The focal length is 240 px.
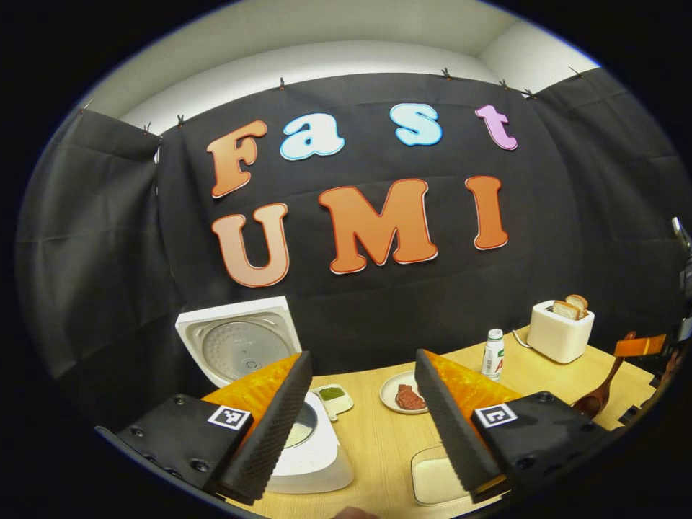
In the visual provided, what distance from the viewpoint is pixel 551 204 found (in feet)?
1.98

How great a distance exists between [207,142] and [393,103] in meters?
0.80

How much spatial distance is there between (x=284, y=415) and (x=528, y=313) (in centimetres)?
94.8

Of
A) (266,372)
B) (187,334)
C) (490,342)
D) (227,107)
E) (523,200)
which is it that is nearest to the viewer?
(266,372)

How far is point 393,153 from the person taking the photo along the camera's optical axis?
69.6 centimetres

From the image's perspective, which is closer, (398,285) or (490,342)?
(490,342)

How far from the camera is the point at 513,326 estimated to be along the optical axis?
26.71 inches

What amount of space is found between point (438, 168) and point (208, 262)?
95.9cm

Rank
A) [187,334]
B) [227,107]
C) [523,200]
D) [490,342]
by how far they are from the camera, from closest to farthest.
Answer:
[187,334] → [490,342] → [523,200] → [227,107]

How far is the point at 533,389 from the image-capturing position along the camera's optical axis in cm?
30.8

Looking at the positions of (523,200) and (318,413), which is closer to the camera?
(318,413)

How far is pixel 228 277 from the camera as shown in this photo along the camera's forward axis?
2.739 feet

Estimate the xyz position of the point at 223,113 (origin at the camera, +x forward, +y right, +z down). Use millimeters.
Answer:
(748, -575, -761)

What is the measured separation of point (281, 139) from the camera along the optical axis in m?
0.73

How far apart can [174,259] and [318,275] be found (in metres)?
0.68

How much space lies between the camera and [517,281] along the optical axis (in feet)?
2.19

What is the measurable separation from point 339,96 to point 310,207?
54.1cm

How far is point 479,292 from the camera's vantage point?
2.289 feet

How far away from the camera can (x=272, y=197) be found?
2.456 ft

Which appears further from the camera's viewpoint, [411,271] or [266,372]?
[411,271]

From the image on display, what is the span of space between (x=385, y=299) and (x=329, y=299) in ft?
0.62

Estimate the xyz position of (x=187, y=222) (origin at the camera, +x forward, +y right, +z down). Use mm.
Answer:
(807, -681, -182)

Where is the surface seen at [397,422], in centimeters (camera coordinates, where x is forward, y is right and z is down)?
(41.8, 11.8, 44.8)
